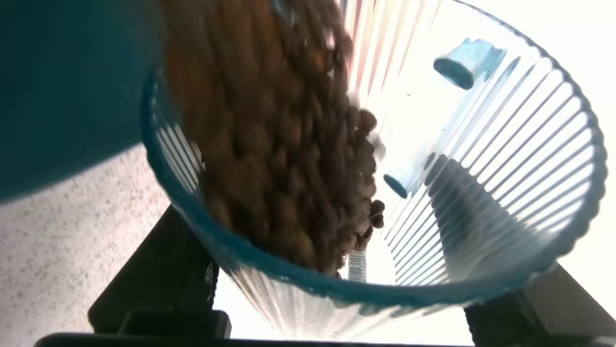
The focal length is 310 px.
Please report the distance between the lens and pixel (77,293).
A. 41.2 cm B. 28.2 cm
B. 28.2 cm
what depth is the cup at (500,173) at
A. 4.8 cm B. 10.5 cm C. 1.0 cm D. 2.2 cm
B. 10.5 cm
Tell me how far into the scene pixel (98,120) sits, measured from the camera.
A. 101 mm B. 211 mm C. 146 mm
A. 101 mm
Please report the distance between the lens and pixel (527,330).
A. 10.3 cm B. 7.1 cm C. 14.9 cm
B. 7.1 cm
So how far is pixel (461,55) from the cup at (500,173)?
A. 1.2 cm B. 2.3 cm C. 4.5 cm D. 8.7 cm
C. 4.5 cm
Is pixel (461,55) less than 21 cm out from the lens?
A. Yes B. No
A. Yes
